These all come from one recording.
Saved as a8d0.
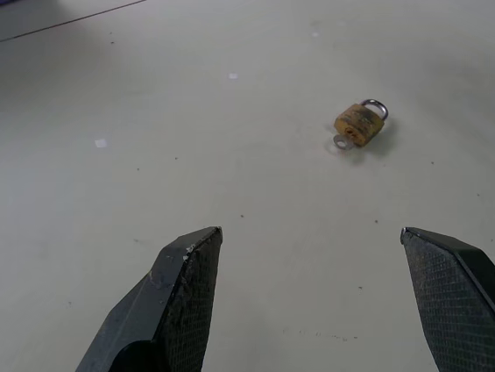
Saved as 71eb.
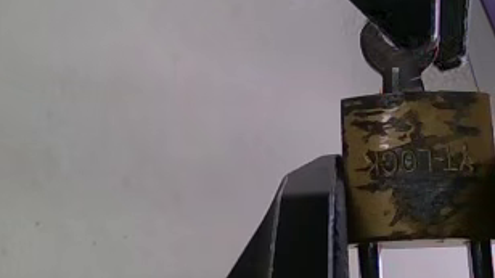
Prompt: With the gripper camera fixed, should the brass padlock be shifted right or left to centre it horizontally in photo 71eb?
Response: Left.

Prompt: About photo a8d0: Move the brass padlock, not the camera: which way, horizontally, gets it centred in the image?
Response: Left.

